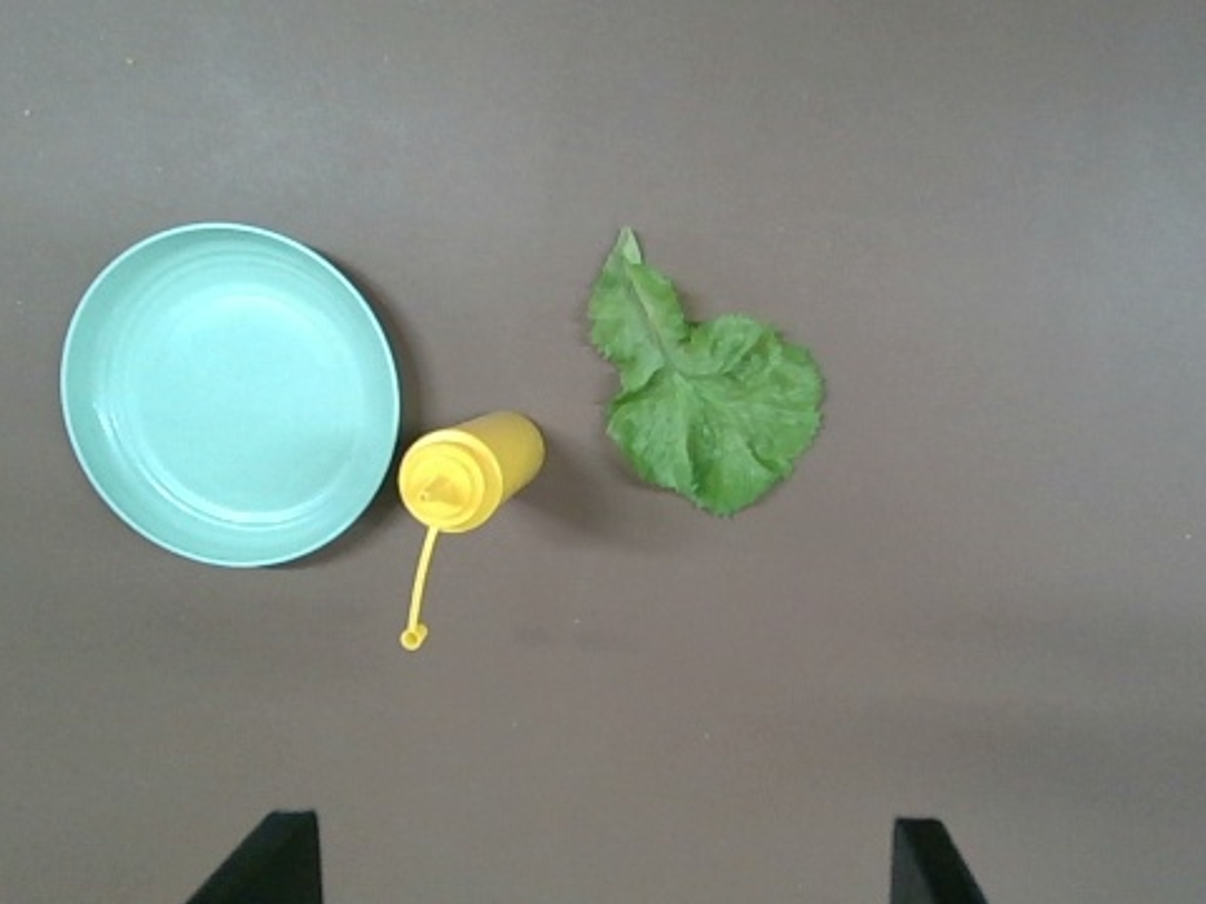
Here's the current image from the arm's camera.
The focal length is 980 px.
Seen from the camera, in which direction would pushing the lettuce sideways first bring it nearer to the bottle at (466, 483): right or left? left
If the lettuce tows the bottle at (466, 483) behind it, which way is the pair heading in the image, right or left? right
